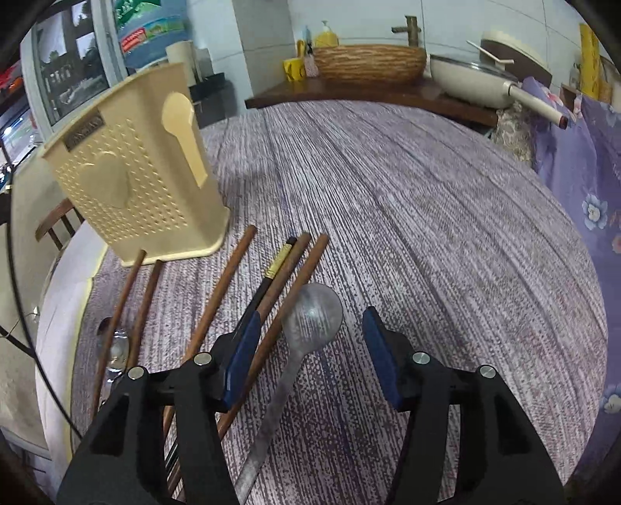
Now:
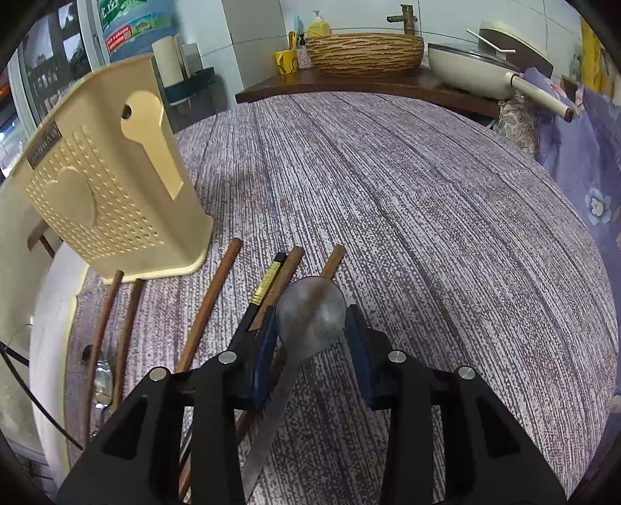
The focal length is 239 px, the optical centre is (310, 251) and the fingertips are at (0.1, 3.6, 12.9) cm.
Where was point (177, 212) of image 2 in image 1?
[202, 200]
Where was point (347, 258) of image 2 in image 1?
[348, 243]
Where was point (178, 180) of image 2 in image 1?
[203, 172]
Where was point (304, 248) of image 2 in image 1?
[311, 234]
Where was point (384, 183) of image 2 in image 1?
[381, 182]
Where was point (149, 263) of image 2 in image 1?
[171, 245]
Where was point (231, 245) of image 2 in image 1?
[246, 231]
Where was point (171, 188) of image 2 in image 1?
[198, 178]
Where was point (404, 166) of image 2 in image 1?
[401, 169]
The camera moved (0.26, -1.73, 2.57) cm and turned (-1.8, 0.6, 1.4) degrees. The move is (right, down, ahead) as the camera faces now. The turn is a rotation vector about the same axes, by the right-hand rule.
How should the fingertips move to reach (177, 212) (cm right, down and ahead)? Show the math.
Same point in image 1: (202, 200)
Lens distortion: too large to triangulate
Depth ≈ 14.2 cm
Right of the camera ≈ -9.0 cm
Down from the camera ≈ -2.6 cm
From the fingertips = (right, down, depth) - fingertips = (-9.0, -2.6, 14.2) - (0.1, 3.6, 12.9) = (-9.1, -6.2, 1.3) cm
Between the fingers? no
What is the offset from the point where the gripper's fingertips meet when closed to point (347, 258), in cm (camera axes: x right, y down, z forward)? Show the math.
Same point in image 1: (348, 243)
Lens distortion: small
Without the rotation = (348, 243) rotated by (1.8, -0.6, -1.4) degrees = (345, 235)
Disparity in y = 235 - 258 = -23 px
Pixels from centre = 235 - 251 = -16 px
Depth = (focal length × move down - pixels from centre × move ahead) / disparity = (239 × (-1.73) - (-16) × 2.57) / (-23) = (-413.47 - (-41.12)) / (-23) = -372.35 / (-23) = 16.2 cm
Right of the camera = (x - centre x) × depth / focal length = (347 - 310) × 16.2 / 239 = 2.5 cm
Down from the camera = (y - centre y) × depth / focal length = (258 - 251) × 16.2 / 239 = 0.5 cm
From the fingertips = (right, down, depth) - fingertips = (2.5, 0.5, 16.2) - (0.1, 3.6, 12.9) = (2.4, -3.1, 3.3) cm
Between the fingers? no
